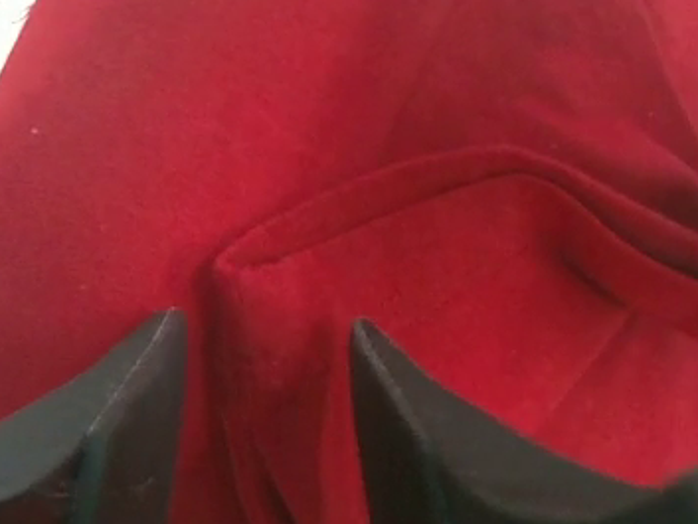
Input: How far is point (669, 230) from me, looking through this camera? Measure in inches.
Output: The camera is 7.9 inches from point (669, 230).
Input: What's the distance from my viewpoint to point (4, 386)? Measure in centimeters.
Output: Roughly 13.4 centimeters from the viewpoint.
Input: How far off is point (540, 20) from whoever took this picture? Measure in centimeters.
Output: I'd estimate 20.0 centimeters.
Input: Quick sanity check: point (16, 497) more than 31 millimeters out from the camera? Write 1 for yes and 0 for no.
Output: 1
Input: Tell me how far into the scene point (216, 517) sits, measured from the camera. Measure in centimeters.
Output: The depth is 15.4 centimeters.
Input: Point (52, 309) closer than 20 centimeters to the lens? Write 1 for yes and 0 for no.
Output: 1
